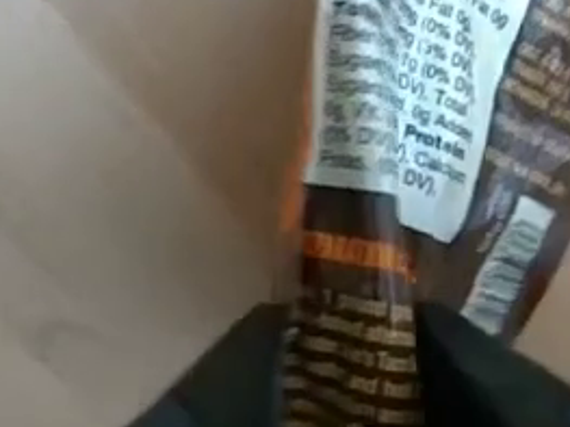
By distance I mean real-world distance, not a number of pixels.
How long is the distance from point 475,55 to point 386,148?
1.43 inches

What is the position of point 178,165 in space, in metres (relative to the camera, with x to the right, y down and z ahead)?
(-0.020, -0.009, 0.130)

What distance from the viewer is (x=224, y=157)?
131mm

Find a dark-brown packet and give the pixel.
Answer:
(451,98)

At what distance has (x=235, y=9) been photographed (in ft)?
0.41

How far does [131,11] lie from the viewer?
0.12 meters

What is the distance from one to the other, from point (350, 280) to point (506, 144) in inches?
2.03

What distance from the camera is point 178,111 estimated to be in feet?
0.42

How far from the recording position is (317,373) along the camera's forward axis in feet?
0.31

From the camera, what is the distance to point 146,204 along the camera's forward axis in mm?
131

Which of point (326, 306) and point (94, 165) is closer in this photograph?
point (326, 306)

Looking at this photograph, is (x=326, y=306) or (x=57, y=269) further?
(x=57, y=269)

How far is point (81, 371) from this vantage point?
5.38 inches

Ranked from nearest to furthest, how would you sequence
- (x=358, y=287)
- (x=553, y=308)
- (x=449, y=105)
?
(x=358, y=287)
(x=449, y=105)
(x=553, y=308)

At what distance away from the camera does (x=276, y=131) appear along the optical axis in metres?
0.13

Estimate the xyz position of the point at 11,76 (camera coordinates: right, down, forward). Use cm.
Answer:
(-4.8, -2.4, 12.2)
